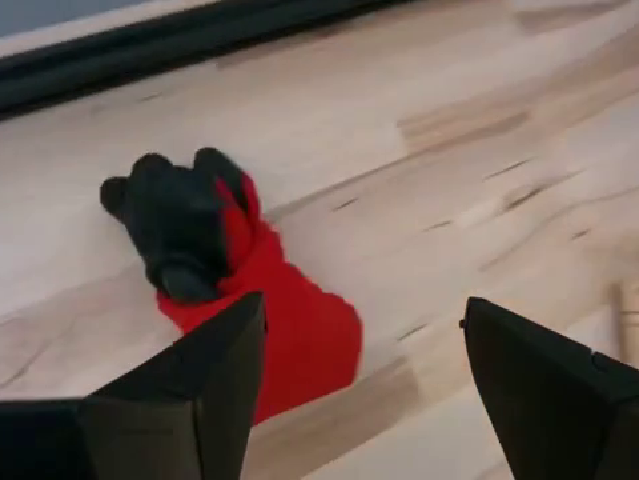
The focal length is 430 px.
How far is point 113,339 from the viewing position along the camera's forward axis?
213 mm

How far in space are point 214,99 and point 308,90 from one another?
0.178ft

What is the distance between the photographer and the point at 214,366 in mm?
69

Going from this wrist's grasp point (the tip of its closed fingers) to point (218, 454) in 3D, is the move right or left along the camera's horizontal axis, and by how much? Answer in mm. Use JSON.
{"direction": "left", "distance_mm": 31}

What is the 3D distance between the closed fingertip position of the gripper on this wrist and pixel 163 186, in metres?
0.115

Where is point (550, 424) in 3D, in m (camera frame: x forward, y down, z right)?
(0.068, 0.030, 0.038)

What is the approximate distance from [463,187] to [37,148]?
0.775ft

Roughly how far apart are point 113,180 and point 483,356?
7.53 inches

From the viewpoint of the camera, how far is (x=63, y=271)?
217 mm

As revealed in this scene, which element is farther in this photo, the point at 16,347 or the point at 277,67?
the point at 277,67

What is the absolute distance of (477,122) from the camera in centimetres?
27.0

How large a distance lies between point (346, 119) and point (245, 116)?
5.9cm

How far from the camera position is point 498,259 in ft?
0.830

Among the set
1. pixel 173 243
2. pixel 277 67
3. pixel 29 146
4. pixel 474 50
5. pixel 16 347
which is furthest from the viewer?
pixel 474 50

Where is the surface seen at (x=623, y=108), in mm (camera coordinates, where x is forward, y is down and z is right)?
(291, -92, 213)

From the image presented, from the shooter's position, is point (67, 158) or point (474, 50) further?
point (474, 50)

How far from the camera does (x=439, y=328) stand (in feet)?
0.783

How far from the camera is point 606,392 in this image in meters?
0.060

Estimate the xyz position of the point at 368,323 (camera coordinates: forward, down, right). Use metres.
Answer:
(0.233, 0.045, 0.027)

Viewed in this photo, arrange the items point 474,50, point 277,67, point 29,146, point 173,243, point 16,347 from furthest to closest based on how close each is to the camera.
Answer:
1. point 474,50
2. point 277,67
3. point 29,146
4. point 16,347
5. point 173,243

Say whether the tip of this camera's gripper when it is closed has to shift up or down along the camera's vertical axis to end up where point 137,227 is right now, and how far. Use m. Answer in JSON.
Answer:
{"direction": "up", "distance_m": 0.025}

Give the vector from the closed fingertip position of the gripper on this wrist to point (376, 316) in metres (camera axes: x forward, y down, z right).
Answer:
(0.126, 0.022, 0.017)

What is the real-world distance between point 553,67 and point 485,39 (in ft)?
0.170

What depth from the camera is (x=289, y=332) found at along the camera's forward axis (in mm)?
178

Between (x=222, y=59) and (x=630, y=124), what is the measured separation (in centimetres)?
27.6

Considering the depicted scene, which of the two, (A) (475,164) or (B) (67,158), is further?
(A) (475,164)

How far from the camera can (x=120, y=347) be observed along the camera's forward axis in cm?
21.3
